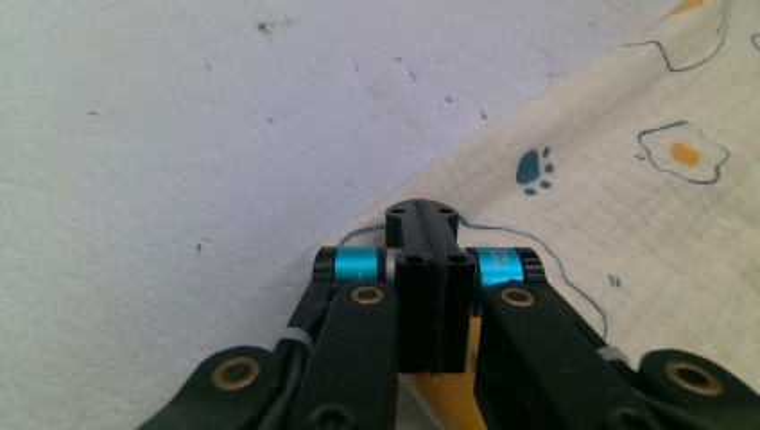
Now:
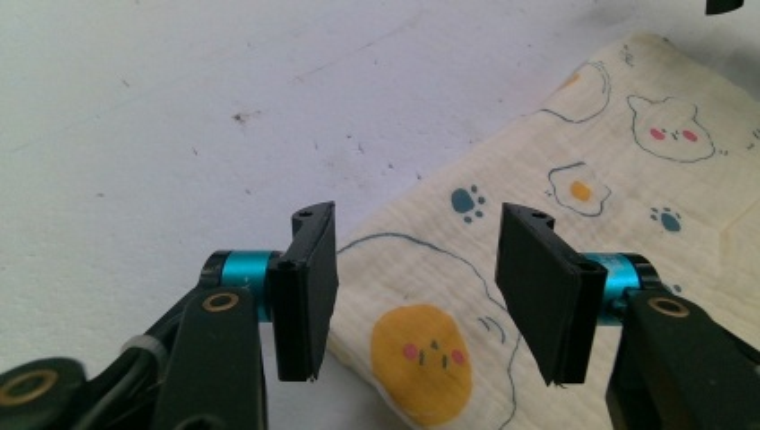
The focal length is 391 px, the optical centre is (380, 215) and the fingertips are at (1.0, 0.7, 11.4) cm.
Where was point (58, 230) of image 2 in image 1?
[41, 153]
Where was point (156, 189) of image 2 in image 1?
[160, 110]
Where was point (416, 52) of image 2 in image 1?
out of view
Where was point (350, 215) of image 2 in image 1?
[398, 160]
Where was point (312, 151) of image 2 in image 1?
[352, 74]
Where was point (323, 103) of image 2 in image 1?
[368, 14]
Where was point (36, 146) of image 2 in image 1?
[18, 47]
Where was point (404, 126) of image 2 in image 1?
[467, 50]
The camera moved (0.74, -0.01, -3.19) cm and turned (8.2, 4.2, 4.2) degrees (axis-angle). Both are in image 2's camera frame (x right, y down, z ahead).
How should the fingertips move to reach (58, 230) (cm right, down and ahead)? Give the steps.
Match in image 1: (41, 153)
Lens distortion: small
Without the rotation = (41, 153) rotated by (-8.2, -4.2, -4.2) degrees = (-11, 235)
Parallax in x = -11 − 58 = -69 px
Pixels from centre = -11 − 380 = -391 px
Depth = (focal length × move right − pixels from centre × move ahead) / parallax = (391 × 0.74 − (-391) × (-3.19)) / (-69) = (289.34 − 1247.29) / (-69) = -957.95 / (-69) = 13.9 cm
Right of the camera ≈ -11.6 cm
Down from the camera ≈ 0.5 cm
From the fingertips = (right, down, depth) − fingertips = (-11.6, 0.5, 13.9) − (1.0, 0.7, 11.4) = (-12.6, -0.2, 2.5) cm
Between the fingers? no
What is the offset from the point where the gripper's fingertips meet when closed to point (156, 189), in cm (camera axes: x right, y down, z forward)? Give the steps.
Match in image 1: (160, 110)
Lens distortion: small
Without the rotation = (160, 110) rotated by (-8.2, -4.2, -4.2) degrees = (122, 182)
Parallax in x = 122 − 156 = -34 px
Pixels from centre = 122 − 380 = -258 px
Depth = (focal length × move right − pixels from centre × move ahead) / parallax = (391 × 0.74 − (-258) × (-3.19)) / (-34) = (289.34 − 823.02) / (-34) = -533.68 / (-34) = 15.7 cm
Right of the camera = (x − centre x) × depth / focal length = (156 − 380) × 15.7 / 391 = -9.0 cm
Down from the camera = (y − centre y) × depth / focal length = (189 − 215) × 15.7 / 391 = -1.0 cm
From the fingertips = (right, down, depth) − fingertips = (-9.0, -1.0, 15.7) − (1.0, 0.7, 11.4) = (-10.0, -1.7, 4.3) cm
Between the fingers? no
